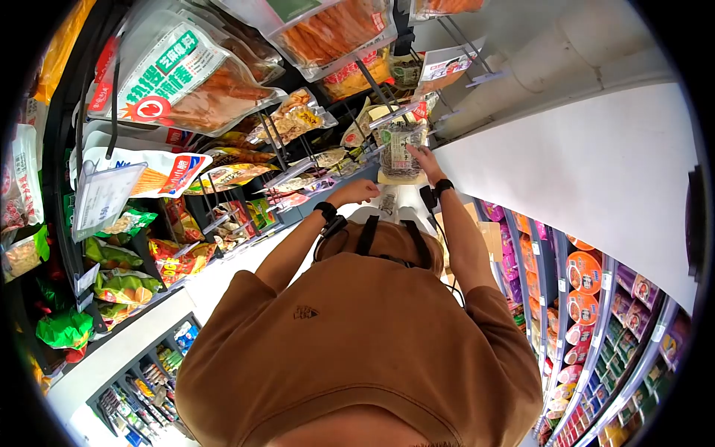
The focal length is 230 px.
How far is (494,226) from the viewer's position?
1025 millimetres

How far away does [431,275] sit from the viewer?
0.414 m

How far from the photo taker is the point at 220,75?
0.183m

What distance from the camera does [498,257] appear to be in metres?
1.056

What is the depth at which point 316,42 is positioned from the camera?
0.671ft

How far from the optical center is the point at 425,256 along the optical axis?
0.537 m

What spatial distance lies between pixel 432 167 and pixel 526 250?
0.782 metres

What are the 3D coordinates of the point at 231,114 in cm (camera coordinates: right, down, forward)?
(-17.5, -15.6, 27.2)

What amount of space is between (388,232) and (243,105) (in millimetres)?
428

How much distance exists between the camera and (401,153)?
650 mm

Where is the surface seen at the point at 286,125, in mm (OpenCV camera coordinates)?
(-138, -202, 434)

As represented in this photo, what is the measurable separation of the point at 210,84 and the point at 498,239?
1.269 meters

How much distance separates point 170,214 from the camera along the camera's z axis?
0.553 meters

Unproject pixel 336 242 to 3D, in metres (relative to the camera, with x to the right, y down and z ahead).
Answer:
(-0.041, 0.048, 0.545)

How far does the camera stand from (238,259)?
151.8 centimetres

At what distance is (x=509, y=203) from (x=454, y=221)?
0.308m
